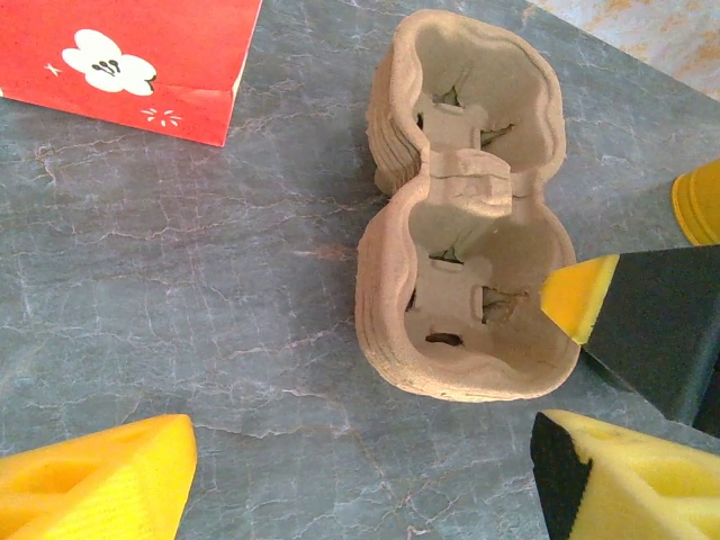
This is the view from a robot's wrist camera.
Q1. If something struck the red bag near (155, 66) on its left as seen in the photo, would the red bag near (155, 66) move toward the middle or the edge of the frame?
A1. the middle

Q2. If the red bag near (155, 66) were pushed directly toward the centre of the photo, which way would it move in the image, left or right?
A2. right

